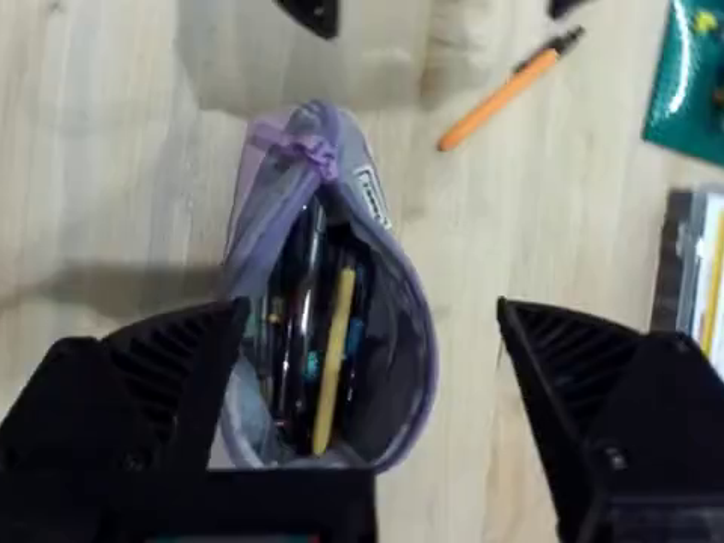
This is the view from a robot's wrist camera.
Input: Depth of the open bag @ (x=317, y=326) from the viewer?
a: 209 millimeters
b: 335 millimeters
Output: b: 335 millimeters
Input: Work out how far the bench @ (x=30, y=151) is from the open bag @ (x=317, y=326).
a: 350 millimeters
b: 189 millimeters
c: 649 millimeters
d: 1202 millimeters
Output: b: 189 millimeters
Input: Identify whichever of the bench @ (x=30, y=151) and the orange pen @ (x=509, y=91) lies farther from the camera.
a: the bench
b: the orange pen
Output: b: the orange pen
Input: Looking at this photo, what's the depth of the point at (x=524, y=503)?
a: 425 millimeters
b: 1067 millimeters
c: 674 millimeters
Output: a: 425 millimeters
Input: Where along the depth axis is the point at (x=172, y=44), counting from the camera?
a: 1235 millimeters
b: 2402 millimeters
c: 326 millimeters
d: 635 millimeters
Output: c: 326 millimeters
